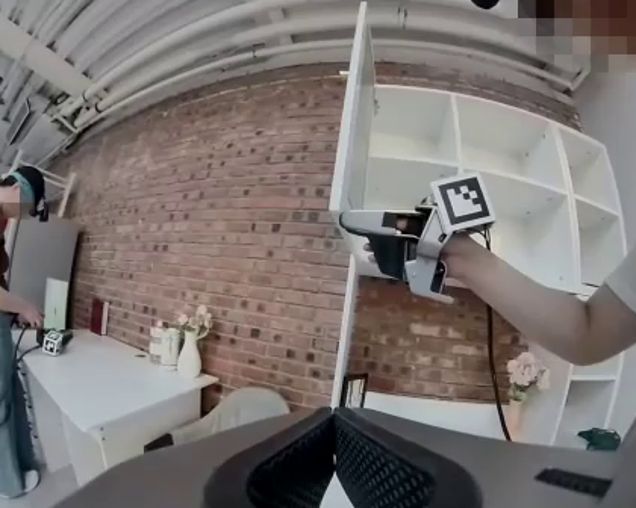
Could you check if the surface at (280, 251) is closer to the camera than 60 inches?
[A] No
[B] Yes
[B] Yes
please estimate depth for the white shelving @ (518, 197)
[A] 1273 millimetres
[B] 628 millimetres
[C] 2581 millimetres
[B] 628 millimetres
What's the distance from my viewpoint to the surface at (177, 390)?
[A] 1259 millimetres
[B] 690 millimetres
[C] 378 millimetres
[B] 690 millimetres
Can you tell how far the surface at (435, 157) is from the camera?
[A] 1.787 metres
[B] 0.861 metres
[B] 0.861 metres
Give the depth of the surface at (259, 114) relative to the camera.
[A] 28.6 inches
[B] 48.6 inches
[B] 48.6 inches
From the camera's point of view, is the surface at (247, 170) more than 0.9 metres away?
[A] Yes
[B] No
[A] Yes
